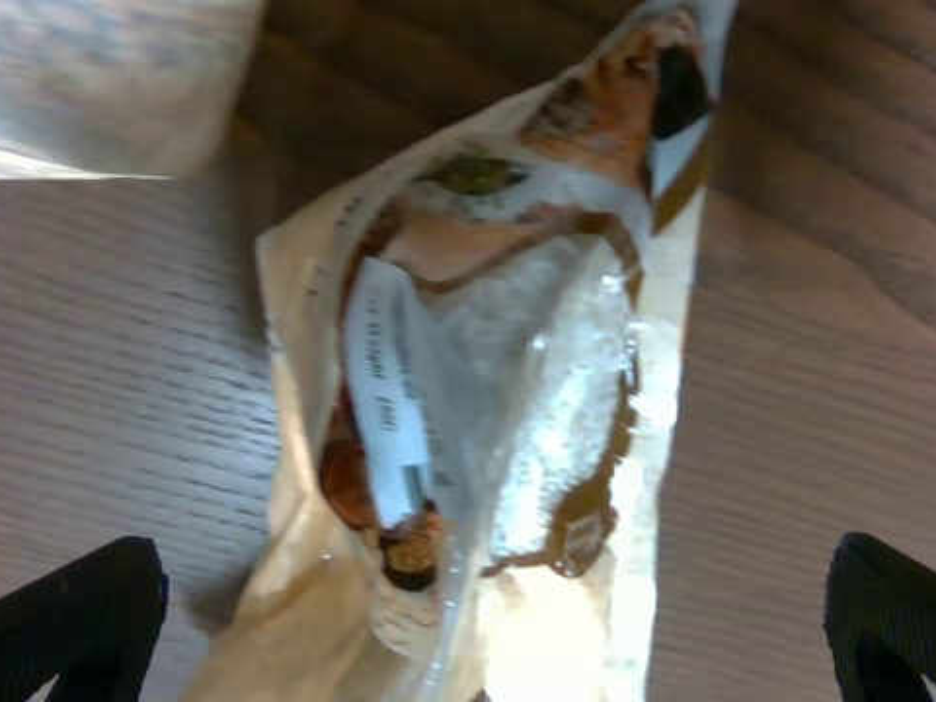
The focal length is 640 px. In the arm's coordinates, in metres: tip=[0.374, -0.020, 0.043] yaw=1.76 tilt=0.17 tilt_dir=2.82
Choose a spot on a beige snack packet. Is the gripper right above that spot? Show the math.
Beige snack packet: pixel (478, 279)
Spot straight below the gripper: (454, 562)
Error right in the image ≈ 0.002 m
Error up in the image ≈ 0.044 m
Image right, in the arm's axes = (cos(yaw), sin(yaw)) = (cos(1.76), sin(1.76)) = (-0.188, 0.982)
Image up, in the arm's axes = (-sin(yaw), cos(yaw)) = (-0.982, -0.188)
Move = error right × image right + error up × image up = 0.002 × (-0.188, 0.982) + 0.044 × (-0.982, -0.188) = (-0.044, -0.006) m
Target = tip + move = (0.374, -0.020) + (-0.044, -0.006) = (0.330, -0.026) m
Distance to move = √((-0.044)² + (-0.006)²) = 0.044 m
Lined up (within 0.02 m)? 0.044 ≥ 0.02, so no
